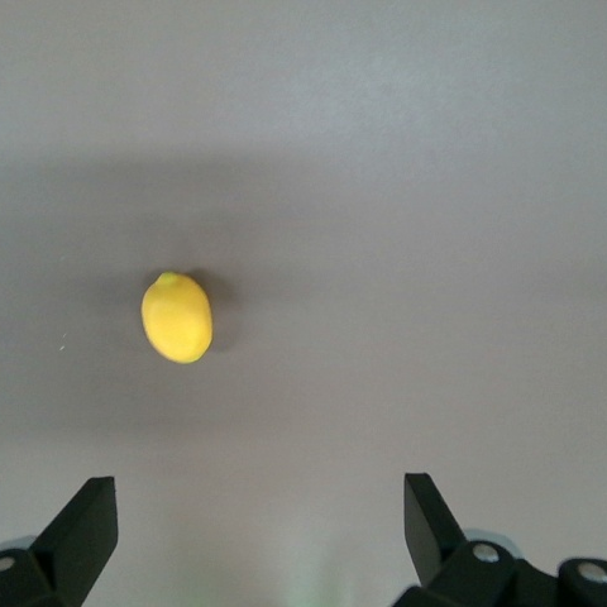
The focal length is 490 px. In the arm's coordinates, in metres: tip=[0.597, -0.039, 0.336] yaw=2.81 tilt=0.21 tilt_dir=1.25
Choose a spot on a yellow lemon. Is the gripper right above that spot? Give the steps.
Yellow lemon: pixel (176, 309)
Going straight down, the gripper lands at: (277, 257)
Error right in the image ≈ -0.091 m
Error up in the image ≈ -0.036 m
Image right, in the arm's axes = (cos(yaw), sin(yaw)) = (cos(2.81), sin(2.81)) = (-0.946, 0.326)
Image up, in the arm's axes = (-sin(yaw), cos(yaw)) = (-0.326, -0.946)
Move = error right × image right + error up × image up = -0.091 × (-0.946, 0.326) + (-0.036) × (-0.326, -0.946) = (0.098, 0.004) m
Goal = tip + move = (0.597, -0.039) + (0.098, 0.004) = (0.695, -0.035) m
Length of the move = √(0.098² + 0.004²) = 0.098 m
Lined up (within 0.02 m)? 0.098 ≥ 0.02, so no
